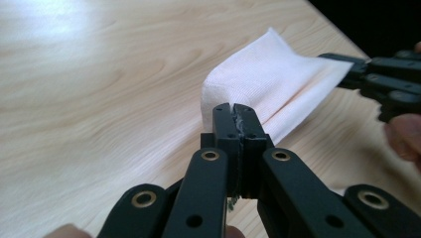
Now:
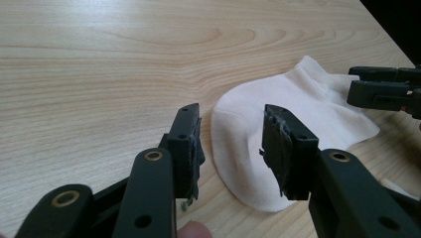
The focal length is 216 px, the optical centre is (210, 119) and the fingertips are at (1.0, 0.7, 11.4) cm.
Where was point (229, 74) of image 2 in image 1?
[132, 116]
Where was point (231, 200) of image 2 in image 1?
out of view
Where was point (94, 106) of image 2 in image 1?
out of view
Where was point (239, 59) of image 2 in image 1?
[144, 97]
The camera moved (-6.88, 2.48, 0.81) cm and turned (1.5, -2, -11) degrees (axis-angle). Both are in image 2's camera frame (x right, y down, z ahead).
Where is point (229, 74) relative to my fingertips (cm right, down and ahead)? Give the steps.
In image 1: (132, 116)
Lens distortion: small
With the camera's turn undone = (132, 116) rotated by (-1.5, 2, 11) degrees = (142, 108)
Shift in x = 142 − 229 = -87 px
Pixels from centre = 142 − 210 = -68 px
Depth = (focal length × move right − pixels from centre × move ahead) / shift = (216 × (-6.88) − (-68) × 0.81) / (-87) = (-1486.08 − (-55.08)) / (-87) = -1431 / (-87) = 16.4 cm
Right of the camera = (x − centre x) × depth / focal length = (229 − 210) × 16.4 / 216 = 1.4 cm
Down from the camera = (y − centre y) × depth / focal length = (74 − 119) × 16.4 / 216 = -3.4 cm
Offset = (right, down, depth) − fingertips = (1.4, -3.4, 16.4) − (1.0, 0.7, 11.4) = (0.4, -4.1, 5.0) cm
Would closing now pinch that exact spot? no
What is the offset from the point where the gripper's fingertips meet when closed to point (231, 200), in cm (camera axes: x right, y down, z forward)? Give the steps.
In image 1: out of view, so can't triangulate
Estimated depth ≈ 11.7 cm
Right of the camera = (x − centre x) × depth / focal length = (231 − 210) × 11.7 / 216 = 1.1 cm
Down from the camera = (y − centre y) × depth / focal length = (200 − 119) × 11.7 / 216 = 4.4 cm
Offset = (right, down, depth) − fingertips = (1.1, 4.4, 11.7) − (1.0, 0.7, 11.4) = (0.1, 3.7, 0.3) cm
Would closing now pinch that exact spot? no
